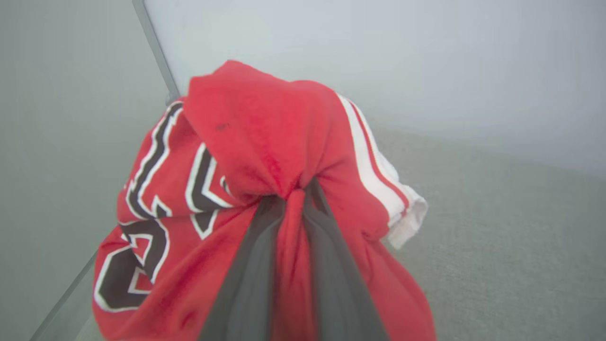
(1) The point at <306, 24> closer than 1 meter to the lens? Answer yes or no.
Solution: yes
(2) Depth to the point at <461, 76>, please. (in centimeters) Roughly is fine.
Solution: 41 centimeters
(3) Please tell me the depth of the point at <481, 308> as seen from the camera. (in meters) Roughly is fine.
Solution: 0.20 meters
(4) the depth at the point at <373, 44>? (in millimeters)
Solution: 429 millimeters
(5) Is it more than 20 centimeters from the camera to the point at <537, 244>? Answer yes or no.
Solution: yes
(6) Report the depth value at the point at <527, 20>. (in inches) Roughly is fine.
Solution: 13 inches
